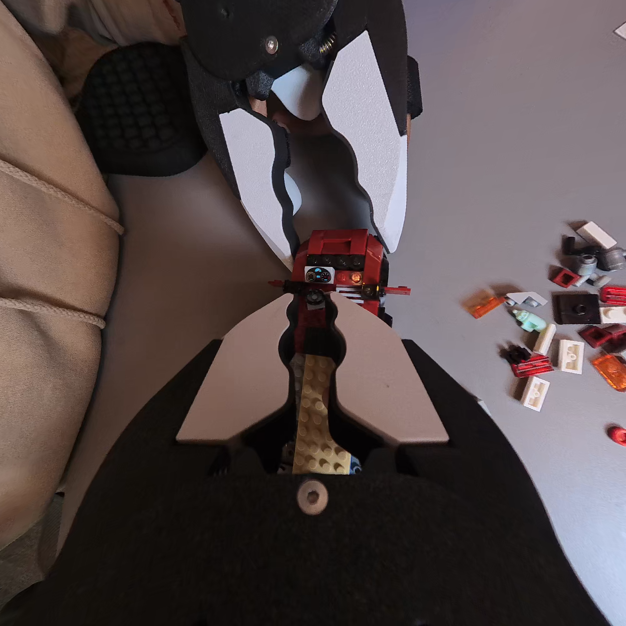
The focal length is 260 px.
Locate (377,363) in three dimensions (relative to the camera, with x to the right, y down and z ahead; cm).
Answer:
(2.1, 1.6, 8.5)

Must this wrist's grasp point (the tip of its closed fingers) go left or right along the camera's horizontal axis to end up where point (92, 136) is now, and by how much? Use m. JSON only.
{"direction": "left", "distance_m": 0.212}

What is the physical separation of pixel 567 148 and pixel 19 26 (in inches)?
15.02

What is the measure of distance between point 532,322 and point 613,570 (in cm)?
11.7

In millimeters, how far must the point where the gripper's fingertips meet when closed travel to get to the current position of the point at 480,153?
141

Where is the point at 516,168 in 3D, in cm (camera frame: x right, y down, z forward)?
(12.2, -8.6, 15.7)

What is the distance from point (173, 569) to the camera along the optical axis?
4.1 cm

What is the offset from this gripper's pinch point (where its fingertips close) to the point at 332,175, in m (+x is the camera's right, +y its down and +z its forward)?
(0.015, -0.093, 0.049)

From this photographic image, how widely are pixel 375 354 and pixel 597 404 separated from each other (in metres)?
0.132

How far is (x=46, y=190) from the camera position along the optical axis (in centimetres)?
18.0

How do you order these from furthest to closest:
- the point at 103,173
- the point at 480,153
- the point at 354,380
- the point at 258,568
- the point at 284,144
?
1. the point at 103,173
2. the point at 480,153
3. the point at 284,144
4. the point at 354,380
5. the point at 258,568

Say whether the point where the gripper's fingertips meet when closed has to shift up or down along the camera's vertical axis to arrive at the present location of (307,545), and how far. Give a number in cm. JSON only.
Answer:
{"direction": "down", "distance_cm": 4.7}

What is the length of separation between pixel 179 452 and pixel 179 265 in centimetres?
19.8

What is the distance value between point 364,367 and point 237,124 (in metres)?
0.134

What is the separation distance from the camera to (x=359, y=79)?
11.2 centimetres

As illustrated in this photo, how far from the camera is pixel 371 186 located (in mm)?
129

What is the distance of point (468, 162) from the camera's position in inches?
6.52

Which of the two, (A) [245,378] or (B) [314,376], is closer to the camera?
(A) [245,378]

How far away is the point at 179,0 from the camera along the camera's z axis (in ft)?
0.378

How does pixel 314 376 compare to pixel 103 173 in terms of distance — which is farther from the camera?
pixel 103 173

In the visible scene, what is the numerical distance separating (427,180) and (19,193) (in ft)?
0.876

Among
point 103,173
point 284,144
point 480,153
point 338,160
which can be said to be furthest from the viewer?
point 103,173

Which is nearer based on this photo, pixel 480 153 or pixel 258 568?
pixel 258 568

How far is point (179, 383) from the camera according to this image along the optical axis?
7.8 centimetres

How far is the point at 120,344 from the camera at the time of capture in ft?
0.761

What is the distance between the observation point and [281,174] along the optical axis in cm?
14.9

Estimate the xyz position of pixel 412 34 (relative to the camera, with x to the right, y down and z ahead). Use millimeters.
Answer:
(72, -201, 190)
